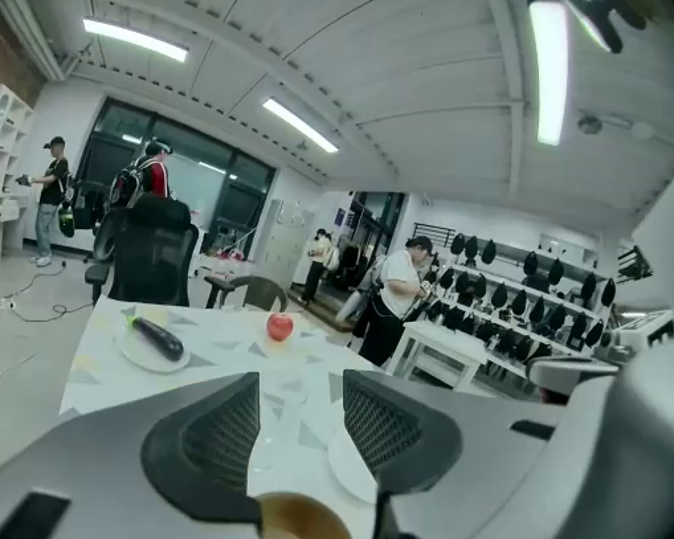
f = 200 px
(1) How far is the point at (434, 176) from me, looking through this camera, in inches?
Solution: That's 123.8 inches.
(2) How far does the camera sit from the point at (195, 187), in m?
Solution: Around 2.868 meters.
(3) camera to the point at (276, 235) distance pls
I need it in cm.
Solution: Depth: 367.2 centimeters.
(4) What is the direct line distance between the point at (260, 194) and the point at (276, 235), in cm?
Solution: Looks like 106.5 centimeters.
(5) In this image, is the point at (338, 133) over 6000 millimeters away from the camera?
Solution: no
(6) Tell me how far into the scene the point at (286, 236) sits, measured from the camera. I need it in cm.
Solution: About 386.1 centimeters.
